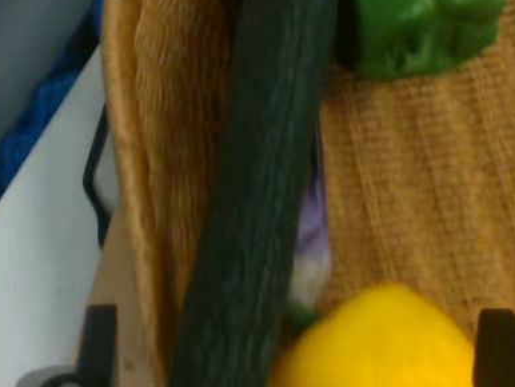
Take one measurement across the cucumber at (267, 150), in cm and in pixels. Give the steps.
Actual size ≈ 3.2 cm
Edges: (220, 142), (307, 158)
Size in pixels = √((307 − 220)² + (158 − 142)²) = 88 px
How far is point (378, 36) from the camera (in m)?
0.34
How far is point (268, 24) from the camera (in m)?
0.30
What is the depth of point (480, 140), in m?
0.37
